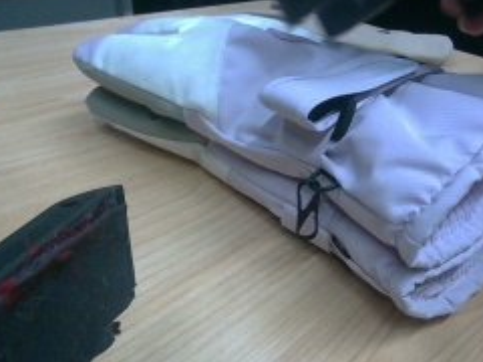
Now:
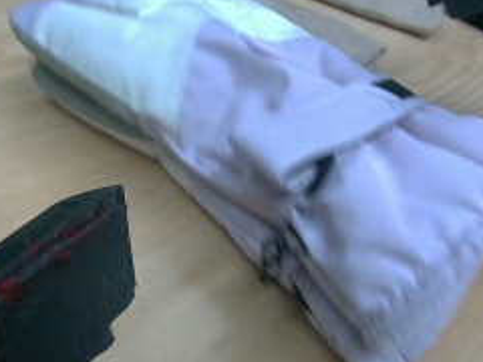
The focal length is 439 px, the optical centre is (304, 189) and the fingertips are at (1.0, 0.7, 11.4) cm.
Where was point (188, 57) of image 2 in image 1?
[222, 53]
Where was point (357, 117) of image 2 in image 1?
[373, 74]
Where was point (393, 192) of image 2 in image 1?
[414, 126]
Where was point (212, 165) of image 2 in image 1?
[249, 138]
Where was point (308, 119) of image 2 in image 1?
[330, 77]
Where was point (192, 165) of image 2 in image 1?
[230, 142]
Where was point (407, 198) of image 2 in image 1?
[428, 129]
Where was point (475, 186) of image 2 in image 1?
out of view
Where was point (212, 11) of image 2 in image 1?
[241, 25]
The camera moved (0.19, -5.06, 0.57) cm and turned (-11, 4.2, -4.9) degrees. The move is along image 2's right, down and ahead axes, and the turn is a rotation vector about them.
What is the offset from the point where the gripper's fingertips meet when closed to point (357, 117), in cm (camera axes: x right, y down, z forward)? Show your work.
Match in image 1: (373, 74)
Lens distortion: small
Corrected for the turn = (373, 74) rotated by (11, -4.2, 4.9) degrees = (358, -15)
Disparity in y = -15 − 117 = -132 px
Pixels from centre = -15 − 189 = -204 px
Depth = (focal length × move down − pixels from centre × move ahead) ÷ disparity = (439 × (-5.06) − (-204) × 0.57) ÷ (-132) = (-2221.34 − (-116.28)) ÷ (-132) = -2105.06 ÷ (-132) = 15.9 cm
Right of the camera = (x − centre x) × depth ÷ focal length = (357 − 304) × 15.9 ÷ 439 = 1.9 cm
Down from the camera = (y − centre y) × depth ÷ focal length = (117 − 189) × 15.9 ÷ 439 = -2.6 cm
Offset = (right, down, depth) − fingertips = (1.9, -2.6, 15.9) − (1.0, 0.7, 11.4) = (0.9, -3.3, 4.5) cm
Between the fingers? no
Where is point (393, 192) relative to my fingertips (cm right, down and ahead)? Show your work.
Match in image 1: (414, 126)
Lens distortion: small
Corrected for the turn = (414, 126) rotated by (11, -4.2, 4.9) degrees = (393, 47)
Disparity in y = 47 − 192 = -145 px
Pixels from centre = 47 − 189 = -142 px
Depth = (focal length × move down − pixels from centre × move ahead) ÷ disparity = (439 × (-5.06) − (-142) × 0.57) ÷ (-145) = (-2221.34 − (-80.94)) ÷ (-145) = -2140.4 ÷ (-145) = 14.8 cm
Right of the camera = (x − centre x) × depth ÷ focal length = (393 − 304) × 14.8 ÷ 439 = 3.0 cm
Down from the camera = (y − centre y) × depth ÷ focal length = (192 − 189) × 14.8 ÷ 439 = 0.1 cm
Offset = (right, down, depth) − fingertips = (3.0, 0.1, 14.8) − (1.0, 0.7, 11.4) = (2.0, -0.6, 3.4) cm
Between the fingers? no
